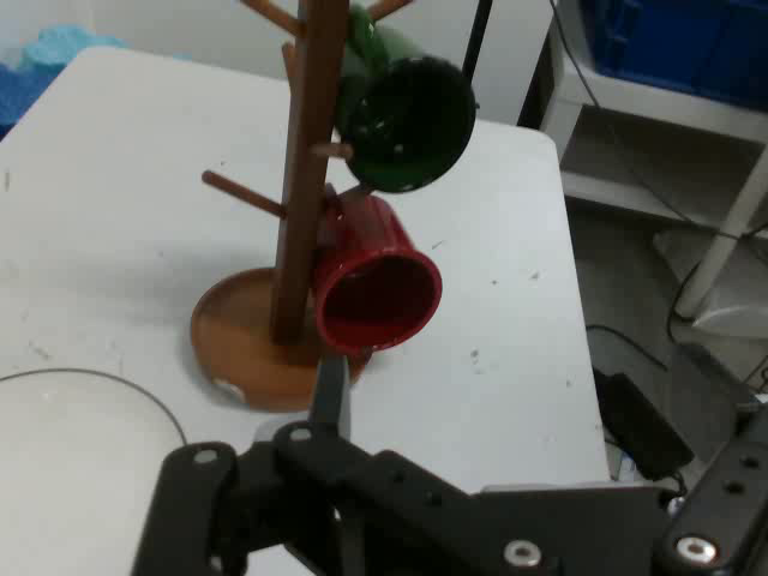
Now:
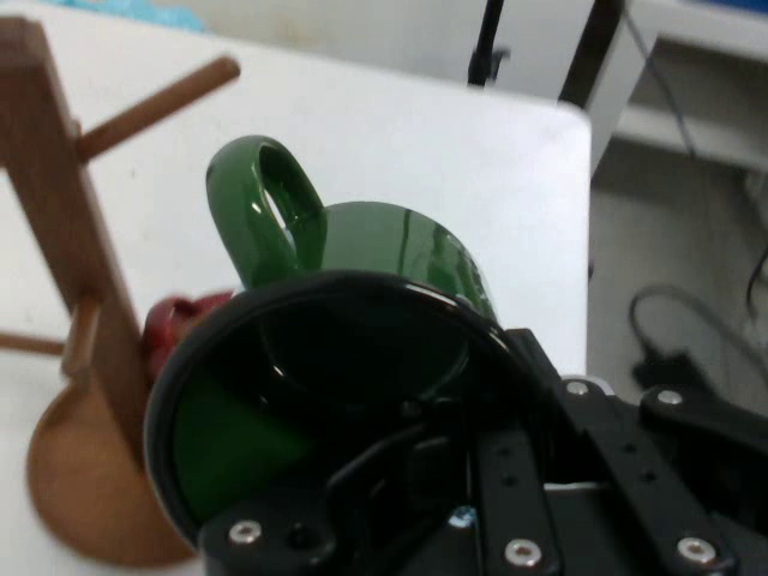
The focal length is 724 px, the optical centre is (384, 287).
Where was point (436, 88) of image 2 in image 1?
hidden
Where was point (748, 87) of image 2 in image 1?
[650, 161]
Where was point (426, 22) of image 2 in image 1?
hidden
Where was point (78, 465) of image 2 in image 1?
[228, 335]
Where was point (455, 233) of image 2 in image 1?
[470, 207]
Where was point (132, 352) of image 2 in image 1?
[317, 202]
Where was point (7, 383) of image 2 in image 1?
[154, 291]
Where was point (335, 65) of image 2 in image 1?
hidden
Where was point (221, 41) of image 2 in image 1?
[269, 80]
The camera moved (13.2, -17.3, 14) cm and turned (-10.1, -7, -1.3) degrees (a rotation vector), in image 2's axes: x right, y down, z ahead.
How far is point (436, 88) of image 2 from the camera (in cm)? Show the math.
In image 1: hidden, so can't triangulate
Estimated depth ≈ 71.0 cm
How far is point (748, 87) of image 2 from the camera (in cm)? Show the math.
In image 1: (650, 161)
Lens distortion: small
Corrected for the turn = (650, 161) rotated by (10.1, 7, 1.3) degrees = (777, 20)
Parallax in y = 20 - 87 = -67 px
Pixels from centre = 20 - 287 = -267 px
Depth = (focal length * move down - pixels from centre * move ahead) / parallax = (724 * (-17.3) - (-267) * 14) / (-67) = (-12525.2 - (-3738)) / (-67) = -8787.2 / (-67) = 131.2 cm
